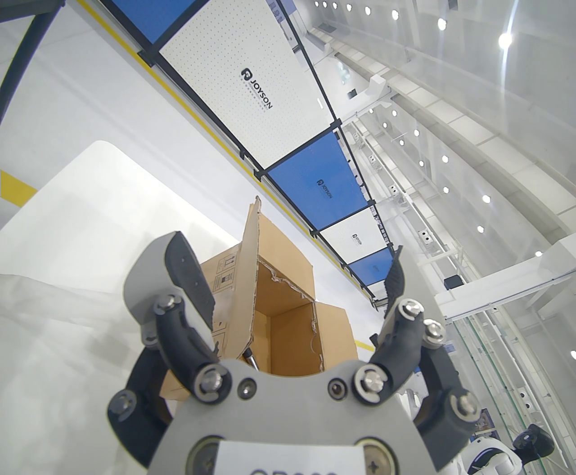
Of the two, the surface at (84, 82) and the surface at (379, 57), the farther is the surface at (379, 57).
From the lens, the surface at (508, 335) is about 5.17 m away.
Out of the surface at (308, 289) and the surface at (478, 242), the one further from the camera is the surface at (478, 242).
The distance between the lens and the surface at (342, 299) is 3.46 m.
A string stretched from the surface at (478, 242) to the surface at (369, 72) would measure 6.10 m.
